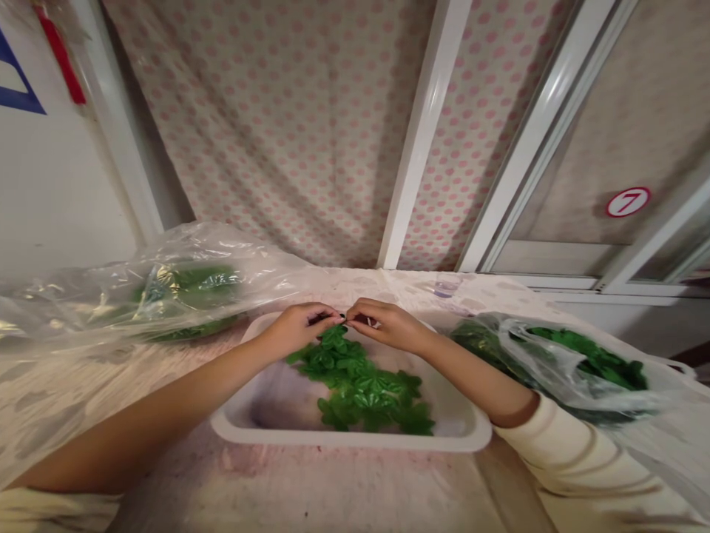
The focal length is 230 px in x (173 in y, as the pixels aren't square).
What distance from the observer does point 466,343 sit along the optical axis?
0.381 m

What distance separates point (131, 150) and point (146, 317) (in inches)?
25.69

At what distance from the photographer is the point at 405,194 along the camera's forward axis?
676mm

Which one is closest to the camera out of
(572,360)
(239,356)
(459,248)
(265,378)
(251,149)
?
(239,356)

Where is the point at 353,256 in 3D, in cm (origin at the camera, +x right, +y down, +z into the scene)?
(-0.9, -5.1, 93.5)

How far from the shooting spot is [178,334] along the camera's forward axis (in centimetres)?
34.0

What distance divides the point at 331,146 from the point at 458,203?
1.535ft

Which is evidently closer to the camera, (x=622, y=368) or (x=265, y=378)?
(x=265, y=378)

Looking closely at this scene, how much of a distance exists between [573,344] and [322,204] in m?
0.713

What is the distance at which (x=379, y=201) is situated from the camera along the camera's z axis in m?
0.781

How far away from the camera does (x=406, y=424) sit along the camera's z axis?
289mm

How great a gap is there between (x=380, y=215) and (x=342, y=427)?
727mm

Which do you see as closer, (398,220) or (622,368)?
(622,368)

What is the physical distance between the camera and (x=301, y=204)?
2.519 ft

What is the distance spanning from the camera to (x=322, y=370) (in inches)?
13.18

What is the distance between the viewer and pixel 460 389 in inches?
10.81

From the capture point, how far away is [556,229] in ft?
3.008

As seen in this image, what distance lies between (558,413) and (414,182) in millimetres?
642

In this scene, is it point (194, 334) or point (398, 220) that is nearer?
point (194, 334)

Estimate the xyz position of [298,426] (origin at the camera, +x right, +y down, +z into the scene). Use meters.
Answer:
(-0.069, 0.255, 0.272)

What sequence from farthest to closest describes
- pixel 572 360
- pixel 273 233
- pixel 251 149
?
1. pixel 273 233
2. pixel 251 149
3. pixel 572 360

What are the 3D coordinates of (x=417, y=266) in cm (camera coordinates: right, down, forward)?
(24.4, 0.1, 97.3)

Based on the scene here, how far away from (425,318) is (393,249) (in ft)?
1.110
